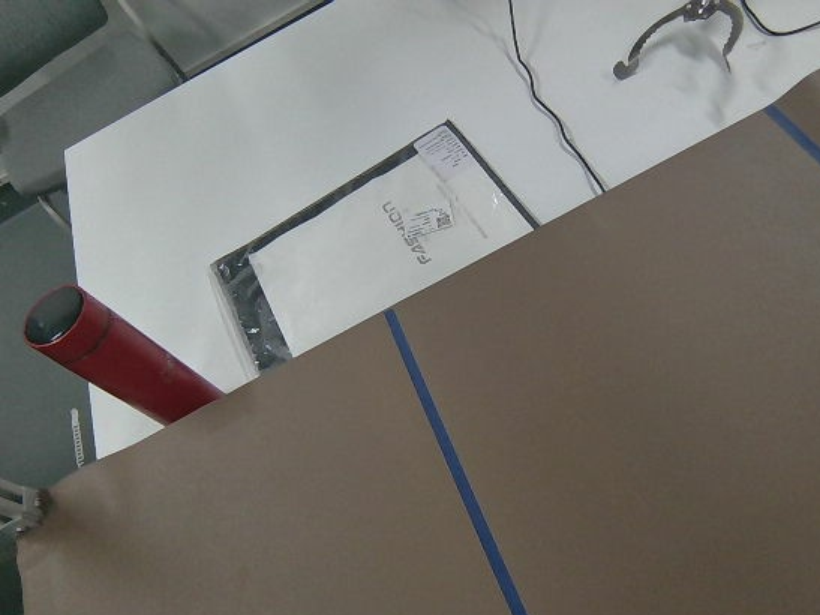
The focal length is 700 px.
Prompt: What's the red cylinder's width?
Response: ~5.7 centimeters

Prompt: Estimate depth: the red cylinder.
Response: ~57.2 centimeters

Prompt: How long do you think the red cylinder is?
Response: ~16.5 centimeters

